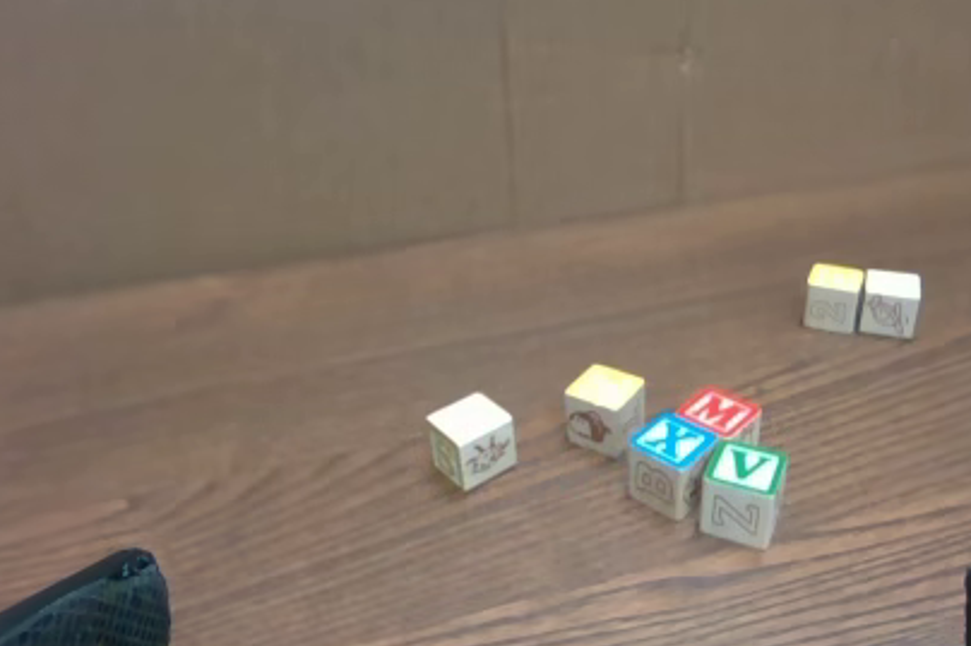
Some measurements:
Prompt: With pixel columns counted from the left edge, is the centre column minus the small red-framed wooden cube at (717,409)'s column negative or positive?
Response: Negative.

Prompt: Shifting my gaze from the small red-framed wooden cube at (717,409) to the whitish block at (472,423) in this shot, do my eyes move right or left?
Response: Left.

